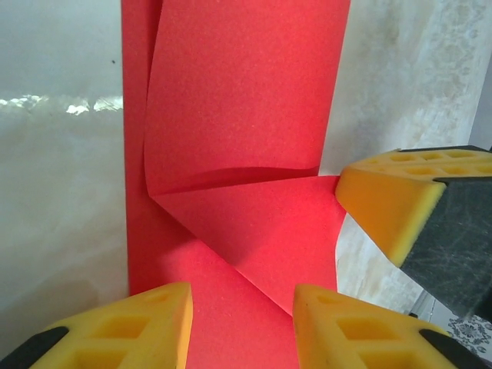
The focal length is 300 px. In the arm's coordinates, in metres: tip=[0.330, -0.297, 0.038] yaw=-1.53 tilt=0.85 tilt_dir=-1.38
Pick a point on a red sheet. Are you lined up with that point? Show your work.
Red sheet: at (236, 218)
Spot straight below the gripper: (199, 270)
Gap right in the picture ≈ 0.017 m
Gap up in the picture ≈ 0.015 m
Picture right, in the arm's axes = (cos(yaw), sin(yaw)) = (cos(-1.53), sin(-1.53)) = (0.041, -0.999)
Picture up, in the arm's axes = (-sin(yaw), cos(yaw)) = (0.999, 0.041)
Move = gap right · picture right + gap up · picture up = 0.017 · (0.041, -0.999) + 0.015 · (0.999, 0.041) = (0.016, -0.016) m
Goal = tip + move = (0.330, -0.297) + (0.016, -0.016) = (0.346, -0.313) m
Distance to move = √(0.016² + (-0.016)²) = 0.023 m
Lined up (within 0.02 m)? 0.023 ≥ 0.02, so no
